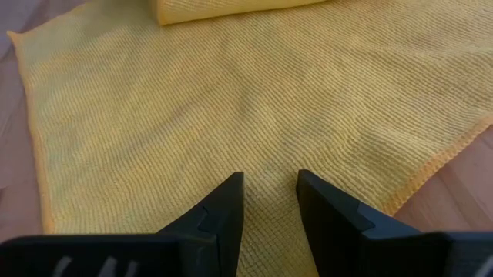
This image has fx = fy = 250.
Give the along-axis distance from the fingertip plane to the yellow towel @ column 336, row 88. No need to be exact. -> 3 cm
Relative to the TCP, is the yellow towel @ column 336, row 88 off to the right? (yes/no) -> Yes
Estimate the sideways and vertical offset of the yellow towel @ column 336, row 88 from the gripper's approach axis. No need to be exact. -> 3 cm to the right and 4 cm up
